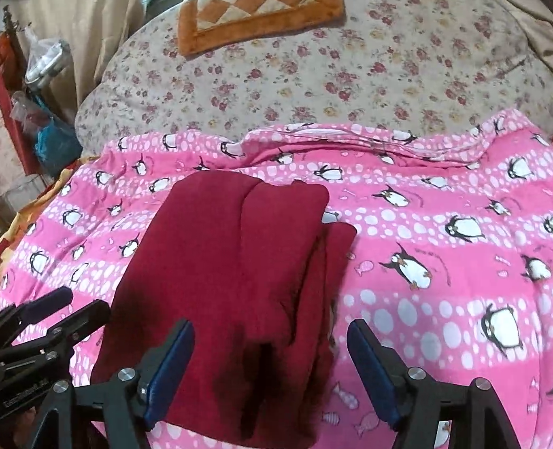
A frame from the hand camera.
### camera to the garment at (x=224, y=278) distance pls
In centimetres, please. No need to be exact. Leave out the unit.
17

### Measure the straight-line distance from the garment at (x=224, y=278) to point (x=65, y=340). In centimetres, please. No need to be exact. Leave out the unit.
12

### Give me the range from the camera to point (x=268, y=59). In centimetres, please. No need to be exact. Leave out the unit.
46

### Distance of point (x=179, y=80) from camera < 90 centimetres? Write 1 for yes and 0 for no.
1

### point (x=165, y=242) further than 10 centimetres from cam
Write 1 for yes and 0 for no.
1

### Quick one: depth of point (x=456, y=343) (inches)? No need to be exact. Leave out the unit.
6

